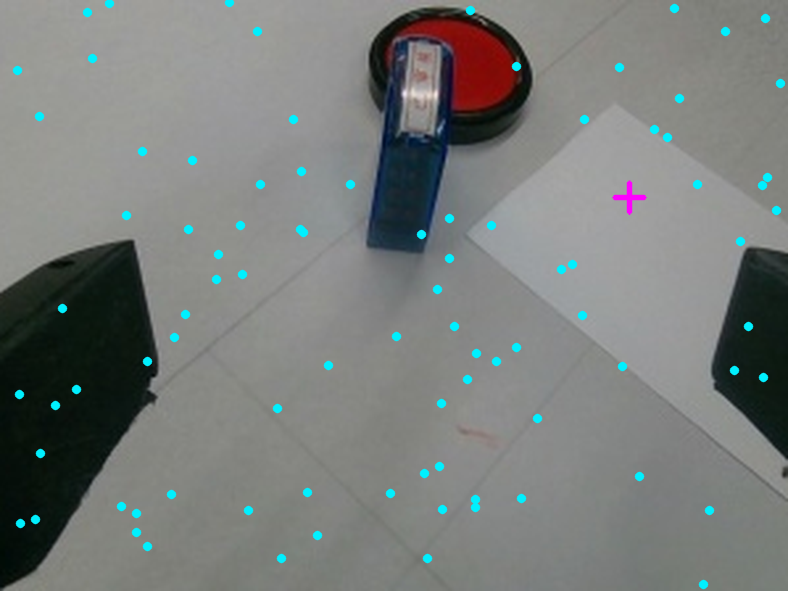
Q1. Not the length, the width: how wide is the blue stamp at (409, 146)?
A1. Best guess: 0.019 m.

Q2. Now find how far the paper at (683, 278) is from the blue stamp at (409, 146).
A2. Around 0.123 m.

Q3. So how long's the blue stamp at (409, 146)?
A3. It's about 0.069 m long.

